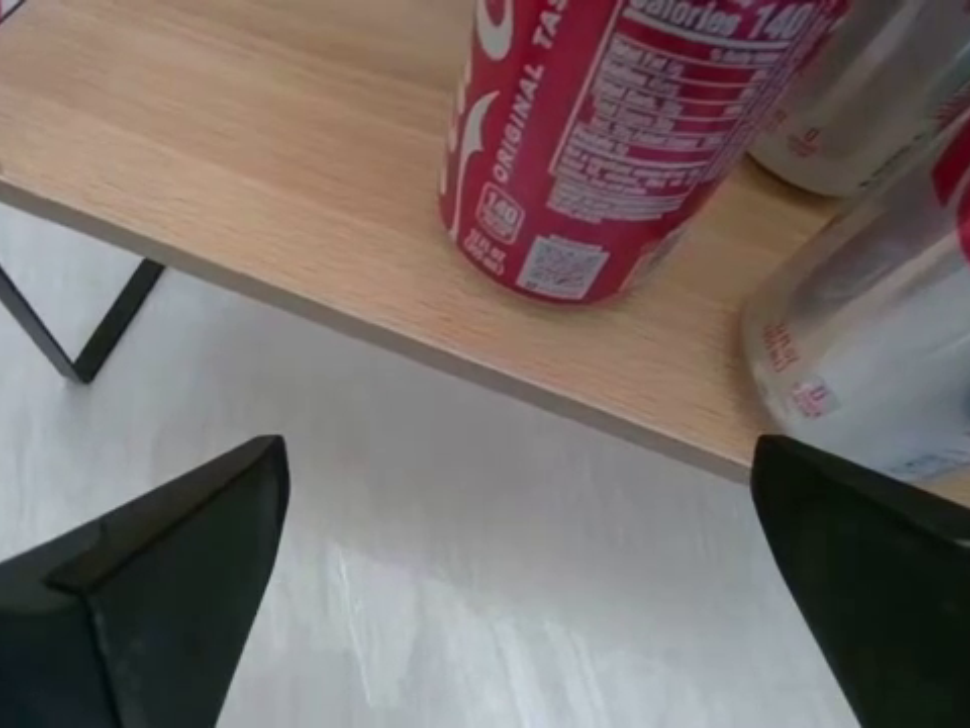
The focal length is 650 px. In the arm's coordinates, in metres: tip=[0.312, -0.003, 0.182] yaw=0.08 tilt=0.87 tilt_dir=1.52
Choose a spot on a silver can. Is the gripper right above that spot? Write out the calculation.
Silver can: pixel (952, 304)
Where the gripper would land: (421, 622)
Gap right in the picture ≈ 0.077 m
Gap up in the picture ≈ 0.031 m
Picture right, in the arm's axes = (cos(yaw), sin(yaw)) = (cos(0.08), sin(0.08)) = (0.997, 0.080)
Picture up, in the arm's axes = (-sin(yaw), cos(yaw)) = (-0.080, 0.997)
Move = gap right × picture right + gap up × picture up = 0.077 × (0.997, 0.080) + 0.031 × (-0.080, 0.997) = (0.074, 0.037) m
Target = tip + move = (0.312, -0.003) + (0.074, 0.037) = (0.386, 0.034) m
Distance to move = √(0.074² + 0.037²) = 0.083 m
Lined up (within 0.02 m)? 0.083 ≥ 0.02, so no
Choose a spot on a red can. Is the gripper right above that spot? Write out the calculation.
Red can: pixel (611, 140)
Where the gripper would land: (421, 622)
Gap right in the picture ≈ 0.014 m
Gap up in the picture ≈ 0.061 m
Picture right, in the arm's axes = (cos(yaw), sin(yaw)) = (cos(0.08), sin(0.08)) = (0.997, 0.080)
Picture up, in the arm's axes = (-sin(yaw), cos(yaw)) = (-0.080, 0.997)
Move = gap right × picture right + gap up × picture up = 0.014 × (0.997, 0.080) + 0.061 × (-0.080, 0.997) = (0.009, 0.062) m
Target = tip + move = (0.312, -0.003) + (0.009, 0.062) = (0.321, 0.059) m
Distance to move = √(0.009² + 0.062²) = 0.063 m
Lined up (within 0.02 m)? 0.063 ≥ 0.02, so no
